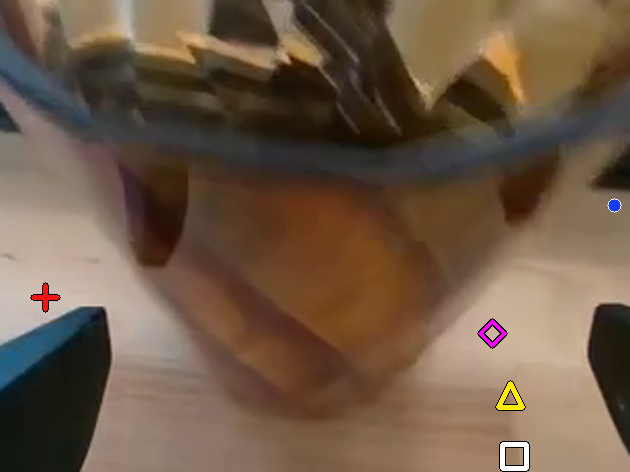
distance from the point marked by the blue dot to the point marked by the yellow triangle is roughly 0.071 m
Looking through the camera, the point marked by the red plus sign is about 0.169 m away.
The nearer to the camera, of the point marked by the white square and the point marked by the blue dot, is the point marked by the white square.
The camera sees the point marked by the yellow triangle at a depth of 0.158 m.
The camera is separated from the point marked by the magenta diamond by 0.167 m.
